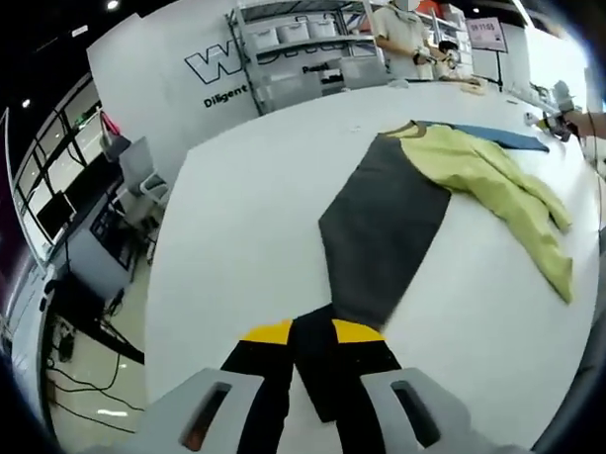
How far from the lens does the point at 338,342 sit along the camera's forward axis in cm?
8.3

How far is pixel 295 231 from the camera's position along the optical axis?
0.792 ft

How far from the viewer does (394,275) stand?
0.168 m

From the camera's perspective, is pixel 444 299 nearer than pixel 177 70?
Yes

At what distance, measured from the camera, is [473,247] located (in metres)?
0.158

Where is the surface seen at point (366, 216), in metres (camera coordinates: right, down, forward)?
(0.071, -0.012, 0.228)

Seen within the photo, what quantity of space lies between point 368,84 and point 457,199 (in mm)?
2305

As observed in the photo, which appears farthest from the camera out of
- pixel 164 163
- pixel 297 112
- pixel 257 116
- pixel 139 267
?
pixel 257 116

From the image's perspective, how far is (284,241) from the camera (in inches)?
9.21

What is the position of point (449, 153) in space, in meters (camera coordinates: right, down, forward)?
(0.254, -0.127, 0.283)

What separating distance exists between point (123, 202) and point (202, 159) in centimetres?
157.0

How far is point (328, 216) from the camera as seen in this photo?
0.245m

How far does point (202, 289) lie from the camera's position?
0.690 ft

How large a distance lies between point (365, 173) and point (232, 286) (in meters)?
0.232

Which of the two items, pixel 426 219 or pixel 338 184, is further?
pixel 338 184

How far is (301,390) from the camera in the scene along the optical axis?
0.115 meters

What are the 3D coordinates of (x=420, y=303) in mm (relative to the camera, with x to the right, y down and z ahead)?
(95, 61, 142)

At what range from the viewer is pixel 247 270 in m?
0.216

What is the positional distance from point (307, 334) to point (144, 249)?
7.541ft

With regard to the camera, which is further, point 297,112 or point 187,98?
point 187,98

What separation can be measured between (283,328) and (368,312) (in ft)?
0.274

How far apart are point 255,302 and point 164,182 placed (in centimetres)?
188.1

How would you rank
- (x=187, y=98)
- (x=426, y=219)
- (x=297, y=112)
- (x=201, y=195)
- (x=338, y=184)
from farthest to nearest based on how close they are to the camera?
(x=187, y=98) → (x=297, y=112) → (x=201, y=195) → (x=338, y=184) → (x=426, y=219)
